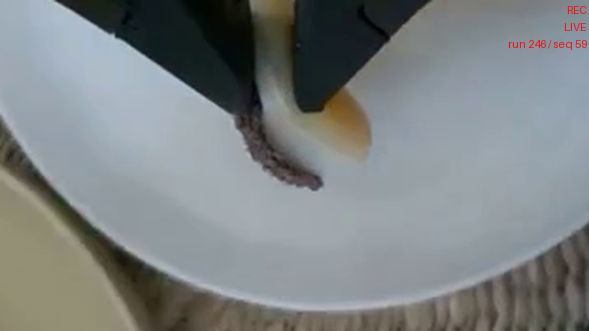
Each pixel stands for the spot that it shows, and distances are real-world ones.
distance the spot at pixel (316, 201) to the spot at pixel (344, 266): 18 millimetres
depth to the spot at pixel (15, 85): 180 millimetres
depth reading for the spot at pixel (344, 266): 150 millimetres
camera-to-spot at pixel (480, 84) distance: 137 millimetres
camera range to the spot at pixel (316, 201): 157 millimetres
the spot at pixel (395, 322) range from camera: 163 millimetres
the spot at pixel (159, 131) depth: 177 millimetres
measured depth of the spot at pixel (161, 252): 160 millimetres
